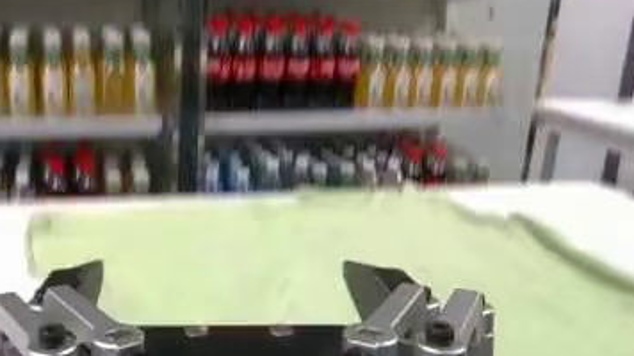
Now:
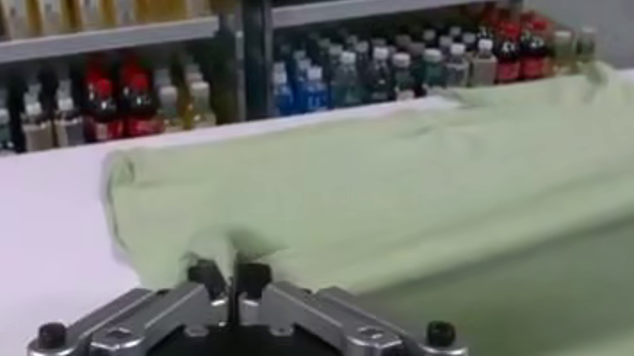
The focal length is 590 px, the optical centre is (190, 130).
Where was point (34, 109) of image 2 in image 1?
out of view
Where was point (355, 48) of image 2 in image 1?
[281, 155]
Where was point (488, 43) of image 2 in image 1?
[397, 162]
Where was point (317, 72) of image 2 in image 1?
[246, 172]
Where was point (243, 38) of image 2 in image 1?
[178, 136]
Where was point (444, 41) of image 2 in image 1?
[360, 157]
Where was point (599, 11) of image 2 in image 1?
[492, 145]
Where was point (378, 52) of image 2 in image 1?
[300, 160]
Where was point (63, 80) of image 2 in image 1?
[23, 159]
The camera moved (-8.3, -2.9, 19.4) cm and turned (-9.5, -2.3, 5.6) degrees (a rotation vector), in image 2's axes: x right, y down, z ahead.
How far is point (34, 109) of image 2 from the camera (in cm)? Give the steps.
Match in image 1: out of view, so can't triangulate
Depth ≈ 122.3 cm
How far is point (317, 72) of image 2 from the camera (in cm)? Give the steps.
Match in image 1: (246, 172)
Lens distortion: small
Without the rotation = (246, 172) rotated by (9.5, 2.3, -5.6) degrees = (269, 67)
Disparity in x = 269 - 317 = -48 px
Pixels from centre = 269 - 190 = 79 px
Depth = (focal length * move right - pixels from centre * move ahead) / disparity = (590 * (-8.3) - 79 * 19.4) / (-48) = (-4897 - 1532.6) / (-48) = -6429.6 / (-48) = 134.0 cm
